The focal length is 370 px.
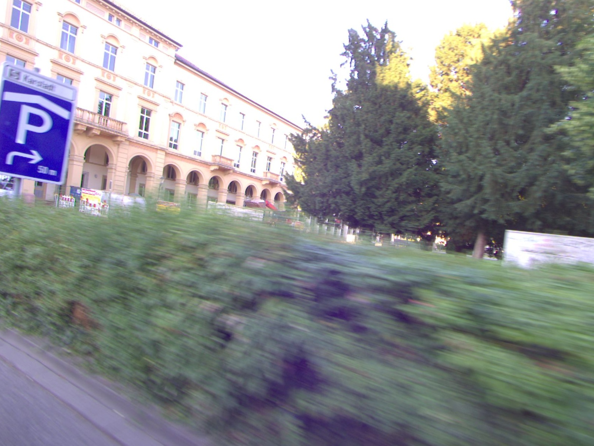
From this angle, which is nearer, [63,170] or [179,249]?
[179,249]

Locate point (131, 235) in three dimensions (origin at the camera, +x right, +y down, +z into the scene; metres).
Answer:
(-1.44, 0.10, 3.28)

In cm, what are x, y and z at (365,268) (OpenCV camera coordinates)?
(39, 25, 204)

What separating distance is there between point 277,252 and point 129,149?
120 feet

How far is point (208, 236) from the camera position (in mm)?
2678

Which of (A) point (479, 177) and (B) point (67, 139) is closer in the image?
(B) point (67, 139)

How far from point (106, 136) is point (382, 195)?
2626 cm

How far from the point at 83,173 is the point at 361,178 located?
29568 millimetres

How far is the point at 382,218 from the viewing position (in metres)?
19.4

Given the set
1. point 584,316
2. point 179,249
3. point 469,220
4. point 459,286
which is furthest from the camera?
point 469,220

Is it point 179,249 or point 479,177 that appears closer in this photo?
point 179,249

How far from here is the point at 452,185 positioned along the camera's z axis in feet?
52.4

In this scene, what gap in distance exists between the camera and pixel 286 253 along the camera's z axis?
2362 millimetres

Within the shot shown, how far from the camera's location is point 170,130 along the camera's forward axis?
128 ft

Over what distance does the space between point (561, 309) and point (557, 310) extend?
75mm

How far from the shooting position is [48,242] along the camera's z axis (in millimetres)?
3527

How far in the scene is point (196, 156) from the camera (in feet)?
138

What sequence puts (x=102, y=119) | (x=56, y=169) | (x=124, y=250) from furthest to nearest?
(x=102, y=119), (x=56, y=169), (x=124, y=250)

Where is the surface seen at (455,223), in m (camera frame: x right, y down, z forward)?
(8.12, 0.04, 18.35)

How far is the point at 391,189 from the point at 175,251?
16387 millimetres

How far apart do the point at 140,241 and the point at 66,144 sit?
4619 millimetres

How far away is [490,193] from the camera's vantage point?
13731 millimetres

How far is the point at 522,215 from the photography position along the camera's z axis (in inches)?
547
